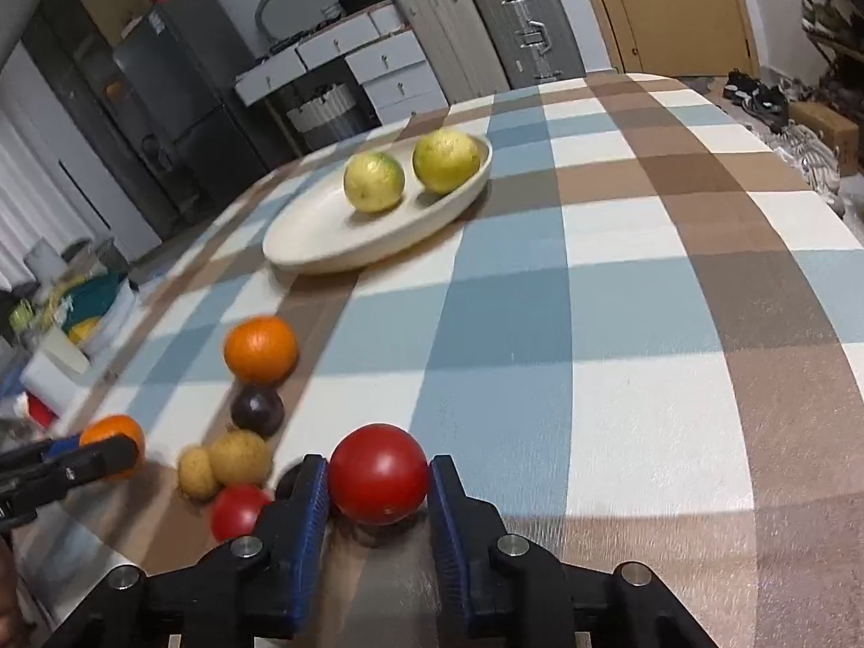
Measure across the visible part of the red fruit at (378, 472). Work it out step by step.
Actual span: about 3.1 cm
Endpoints: (378, 423), (378, 526)
Span in pixels = 526 - 423 = 103 px
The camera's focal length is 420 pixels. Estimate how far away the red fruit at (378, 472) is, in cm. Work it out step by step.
Distance = focal length * actual span / span in pixels = 420 * 3.1 / 103 = 12.6 cm
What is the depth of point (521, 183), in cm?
26.7
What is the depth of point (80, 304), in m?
0.796
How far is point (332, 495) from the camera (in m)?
0.123
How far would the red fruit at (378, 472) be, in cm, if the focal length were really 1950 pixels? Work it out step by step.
Distance = focal length * actual span / span in pixels = 1950 * 3.1 / 103 = 58.7 cm
